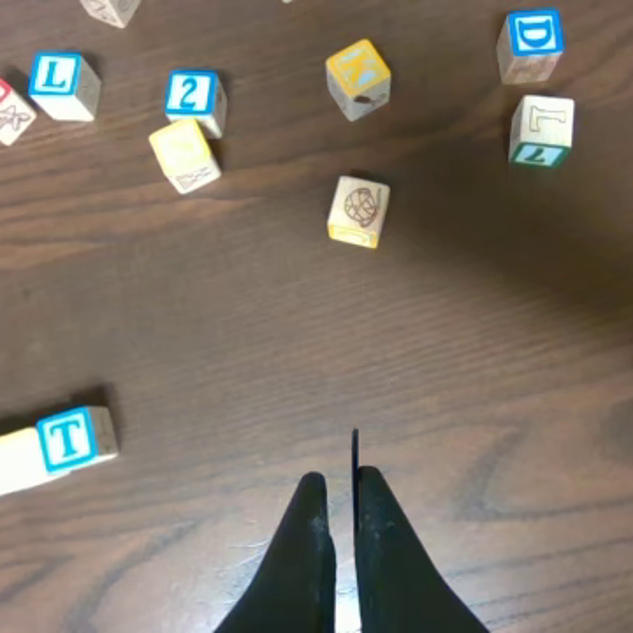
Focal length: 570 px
would the block seen at column 359, row 78 be more than 2.1 centimeters across
Options: Yes | No
Yes
Let me know the depth of the block seen at column 359, row 78.
Options: 16.8 centimeters | 34.4 centimeters
34.4 centimeters
What's the length of the vector from the block seen at column 359, row 78 to the yellow cube seen at column 180, row 143?
Options: 11.5 centimeters | 5.2 centimeters
11.5 centimeters
How wide is the yellow cube seen at column 180, row 143 from the gripper's point of view?
Options: 10.4 centimeters | 2.9 centimeters | 19.7 centimeters | 5.5 centimeters
2.9 centimeters
distance camera the yellow cube seen at column 180, row 143
Options: 50.1 centimeters | 34.0 centimeters
34.0 centimeters
